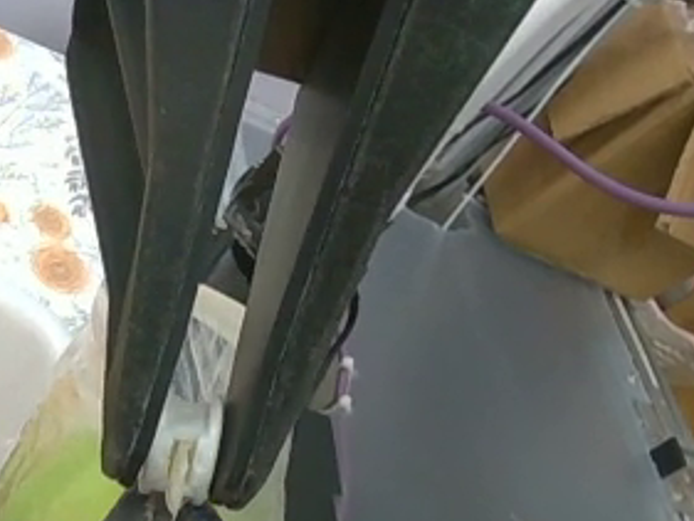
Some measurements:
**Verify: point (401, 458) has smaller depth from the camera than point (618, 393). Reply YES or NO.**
YES

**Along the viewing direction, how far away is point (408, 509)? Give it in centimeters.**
~65.7 cm

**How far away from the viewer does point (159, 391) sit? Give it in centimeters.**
~12.1 cm

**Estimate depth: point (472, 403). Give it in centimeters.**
~79.1 cm

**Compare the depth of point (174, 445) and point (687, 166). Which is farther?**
Point (687, 166)

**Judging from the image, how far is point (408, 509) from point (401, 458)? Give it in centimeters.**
~4.4 cm

